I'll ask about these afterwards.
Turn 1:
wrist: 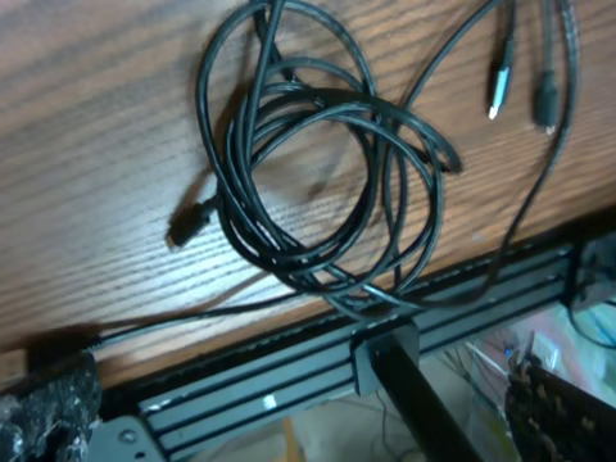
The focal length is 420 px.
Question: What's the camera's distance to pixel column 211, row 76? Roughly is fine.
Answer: I'd estimate 18 cm.

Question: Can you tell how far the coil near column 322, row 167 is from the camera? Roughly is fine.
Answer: Somewhere near 22 cm.

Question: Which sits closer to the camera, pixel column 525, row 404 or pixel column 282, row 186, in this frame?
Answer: The nearer one is pixel column 525, row 404.

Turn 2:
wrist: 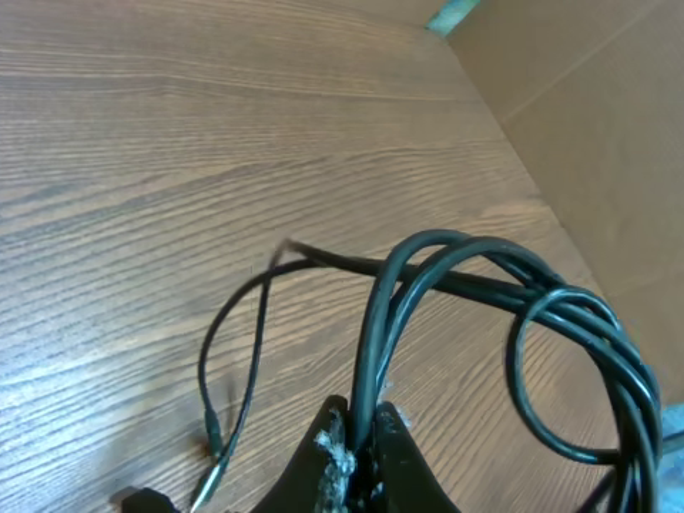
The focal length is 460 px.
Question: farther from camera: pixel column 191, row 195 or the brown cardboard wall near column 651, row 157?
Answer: The more distant is the brown cardboard wall near column 651, row 157.

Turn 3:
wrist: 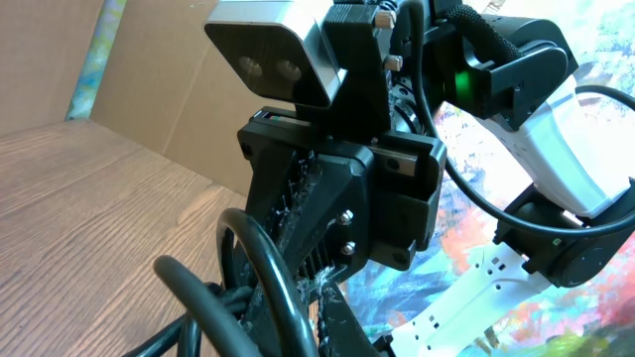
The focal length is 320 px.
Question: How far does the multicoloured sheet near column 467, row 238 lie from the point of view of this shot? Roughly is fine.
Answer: 98 cm from the camera.

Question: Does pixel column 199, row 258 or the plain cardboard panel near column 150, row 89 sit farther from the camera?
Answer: The plain cardboard panel near column 150, row 89 is more distant.

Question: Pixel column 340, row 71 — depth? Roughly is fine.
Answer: Its depth is about 12 cm.

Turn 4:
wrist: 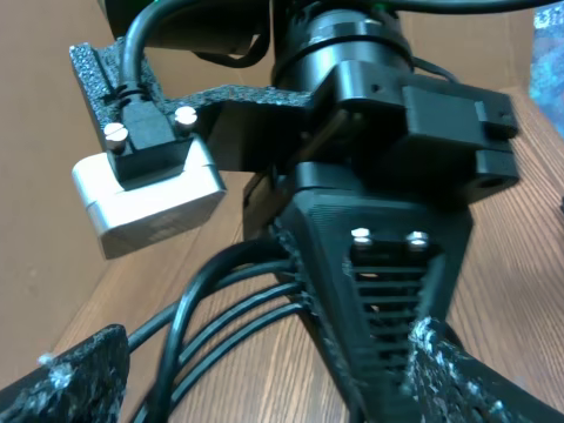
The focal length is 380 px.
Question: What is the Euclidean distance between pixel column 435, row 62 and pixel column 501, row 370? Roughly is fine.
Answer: Just about 64 cm.

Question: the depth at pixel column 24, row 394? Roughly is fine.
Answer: Looks like 6 cm.

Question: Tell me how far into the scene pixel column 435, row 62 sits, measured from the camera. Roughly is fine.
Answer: Somewhere near 80 cm.

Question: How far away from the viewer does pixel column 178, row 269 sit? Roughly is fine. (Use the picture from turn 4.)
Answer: 66 cm, roughly.

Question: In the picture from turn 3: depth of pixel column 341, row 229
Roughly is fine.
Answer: Roughly 14 cm from the viewpoint.

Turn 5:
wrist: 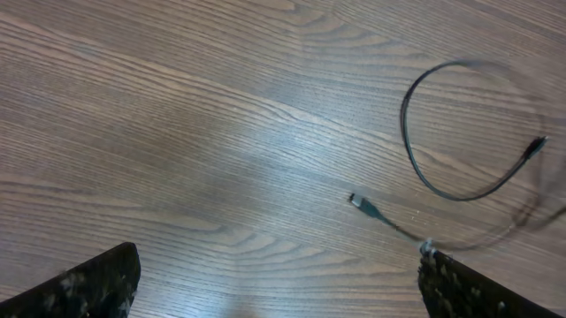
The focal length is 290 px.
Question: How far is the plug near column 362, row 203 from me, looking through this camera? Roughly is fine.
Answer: Depth: 37 cm.

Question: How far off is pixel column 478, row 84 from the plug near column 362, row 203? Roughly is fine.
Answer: They're about 23 cm apart.

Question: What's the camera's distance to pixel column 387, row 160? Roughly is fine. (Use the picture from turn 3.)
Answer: Approximately 14 cm.

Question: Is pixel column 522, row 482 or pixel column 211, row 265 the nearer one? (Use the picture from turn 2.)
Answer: Pixel column 211, row 265 is in front.

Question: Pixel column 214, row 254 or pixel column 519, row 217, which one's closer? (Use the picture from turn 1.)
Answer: That would be pixel column 214, row 254.

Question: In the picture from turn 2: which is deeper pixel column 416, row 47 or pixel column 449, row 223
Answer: Pixel column 416, row 47 is farther.

